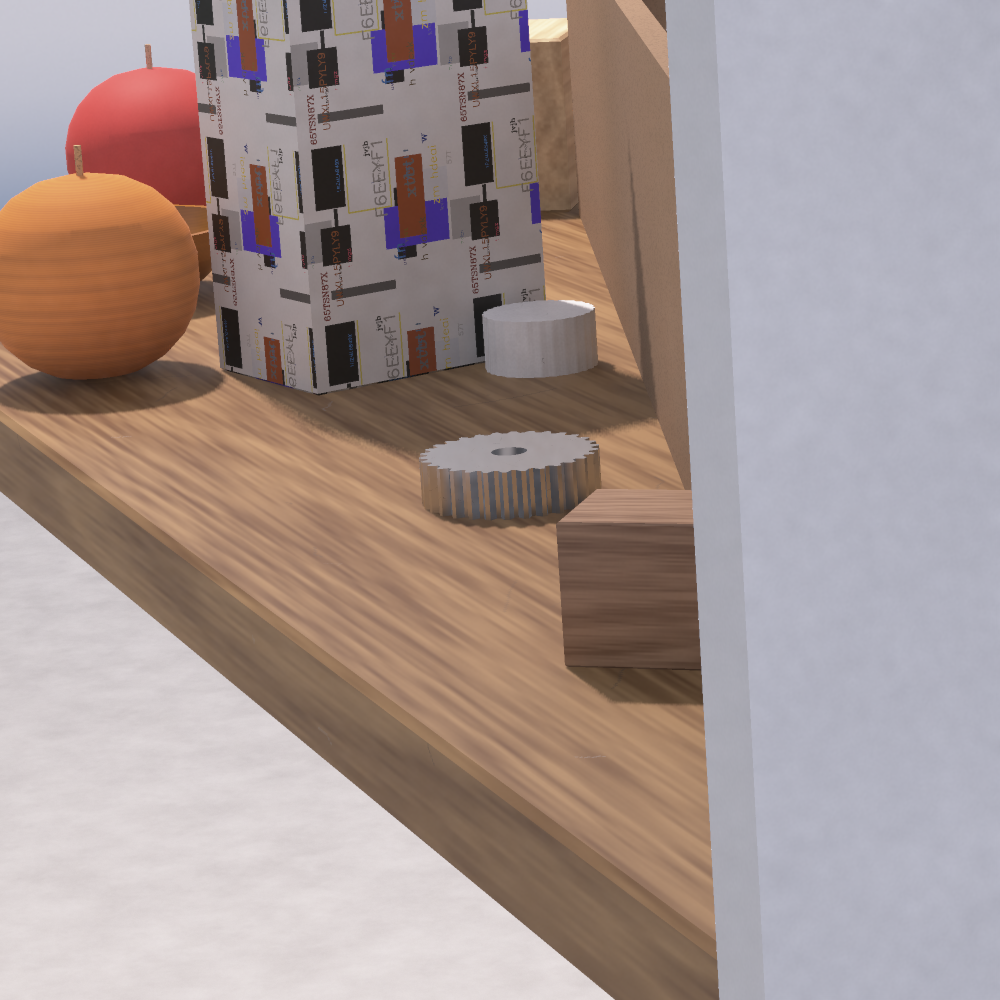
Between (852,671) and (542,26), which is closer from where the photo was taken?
(852,671)

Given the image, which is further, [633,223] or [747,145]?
[633,223]

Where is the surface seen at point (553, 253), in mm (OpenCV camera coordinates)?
(21, -96, 1426)

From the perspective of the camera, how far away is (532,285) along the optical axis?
1232 mm

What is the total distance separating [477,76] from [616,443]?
0.170 m

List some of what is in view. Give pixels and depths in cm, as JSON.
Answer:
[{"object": "gear", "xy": [509, 475], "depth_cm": 101.0}]

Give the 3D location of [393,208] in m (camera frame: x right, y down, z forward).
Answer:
(-0.035, -0.096, 1.196)

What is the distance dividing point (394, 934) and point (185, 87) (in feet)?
5.774

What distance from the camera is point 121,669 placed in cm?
404.2

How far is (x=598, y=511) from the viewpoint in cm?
86.7

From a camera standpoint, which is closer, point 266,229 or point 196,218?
point 266,229

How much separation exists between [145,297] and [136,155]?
28.6 cm

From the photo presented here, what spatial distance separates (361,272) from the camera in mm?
1193

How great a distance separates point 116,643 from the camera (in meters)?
4.148

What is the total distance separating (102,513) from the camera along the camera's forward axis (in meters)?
1.082

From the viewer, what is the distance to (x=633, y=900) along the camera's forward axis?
71.7 centimetres

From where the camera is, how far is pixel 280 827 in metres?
3.474

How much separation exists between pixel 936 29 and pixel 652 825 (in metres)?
0.208
